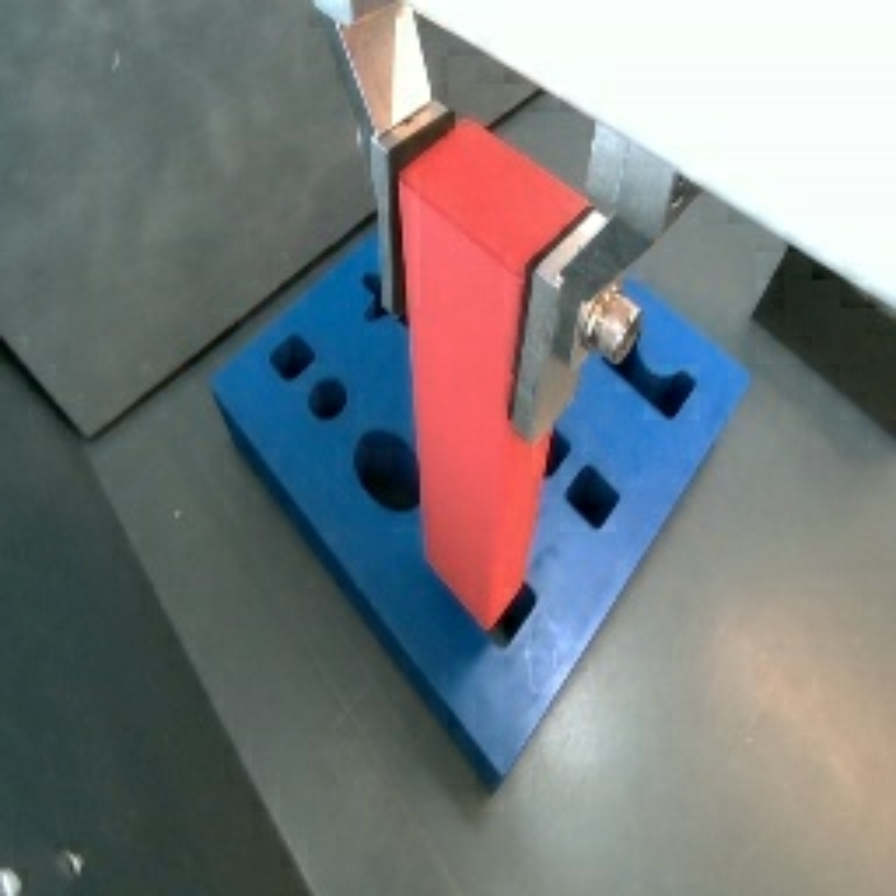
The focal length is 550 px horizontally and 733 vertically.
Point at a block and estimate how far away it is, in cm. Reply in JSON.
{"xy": [477, 211], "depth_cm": 12.4}
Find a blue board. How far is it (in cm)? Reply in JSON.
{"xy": [320, 404], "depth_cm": 33.2}
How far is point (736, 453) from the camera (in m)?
0.362
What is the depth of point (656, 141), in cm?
7.7
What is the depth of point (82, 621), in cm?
24.9
